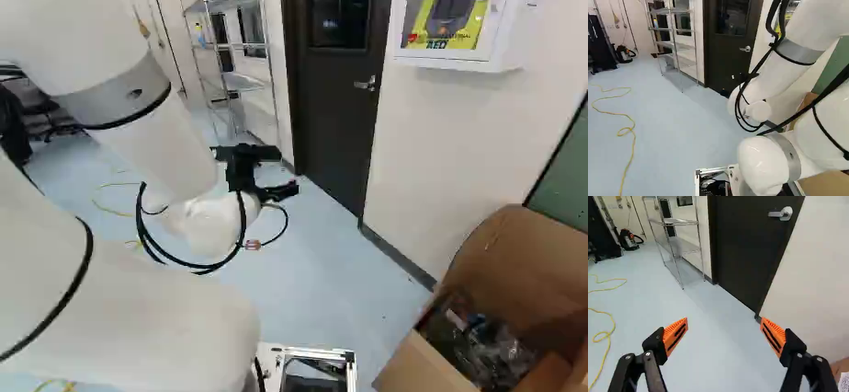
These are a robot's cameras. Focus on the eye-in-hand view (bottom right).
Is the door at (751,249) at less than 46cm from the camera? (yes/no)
No
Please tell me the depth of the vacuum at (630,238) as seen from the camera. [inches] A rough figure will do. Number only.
115
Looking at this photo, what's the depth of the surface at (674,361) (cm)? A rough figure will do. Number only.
84
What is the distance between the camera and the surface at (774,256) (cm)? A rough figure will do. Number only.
77
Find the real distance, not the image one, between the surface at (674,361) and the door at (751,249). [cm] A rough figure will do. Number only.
124
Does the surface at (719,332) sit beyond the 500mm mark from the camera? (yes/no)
Yes
